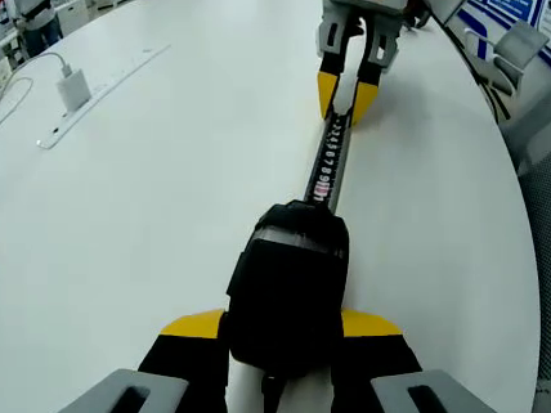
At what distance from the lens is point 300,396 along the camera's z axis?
138 mm

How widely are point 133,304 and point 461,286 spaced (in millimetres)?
256

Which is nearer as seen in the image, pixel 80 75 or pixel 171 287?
pixel 171 287

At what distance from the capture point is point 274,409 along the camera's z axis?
13.0cm

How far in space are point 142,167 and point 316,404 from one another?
0.25 meters

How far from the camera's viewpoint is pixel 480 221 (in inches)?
8.35

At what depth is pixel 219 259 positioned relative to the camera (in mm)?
196

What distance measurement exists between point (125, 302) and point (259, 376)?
0.356 feet

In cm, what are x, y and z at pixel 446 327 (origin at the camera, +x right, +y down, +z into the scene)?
(12.7, 9.5, 16.2)

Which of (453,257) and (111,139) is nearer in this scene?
(453,257)

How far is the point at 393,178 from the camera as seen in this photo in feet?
0.79

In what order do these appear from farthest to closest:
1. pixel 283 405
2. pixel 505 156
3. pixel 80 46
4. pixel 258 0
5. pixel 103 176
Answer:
pixel 258 0 → pixel 80 46 → pixel 505 156 → pixel 103 176 → pixel 283 405

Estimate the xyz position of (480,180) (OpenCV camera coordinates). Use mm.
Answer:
(229, -25, 241)

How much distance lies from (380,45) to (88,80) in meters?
0.47

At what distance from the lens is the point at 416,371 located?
66 millimetres

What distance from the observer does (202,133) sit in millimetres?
273

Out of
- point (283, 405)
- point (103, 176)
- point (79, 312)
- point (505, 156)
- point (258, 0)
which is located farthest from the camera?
point (258, 0)

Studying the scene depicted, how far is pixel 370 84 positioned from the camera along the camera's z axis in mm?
243

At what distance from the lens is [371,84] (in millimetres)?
243

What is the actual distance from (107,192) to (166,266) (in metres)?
0.11

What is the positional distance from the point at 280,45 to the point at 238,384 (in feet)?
1.55

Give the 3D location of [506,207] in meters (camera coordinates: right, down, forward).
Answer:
(0.254, 0.007, 0.221)

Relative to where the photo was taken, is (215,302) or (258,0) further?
(258,0)
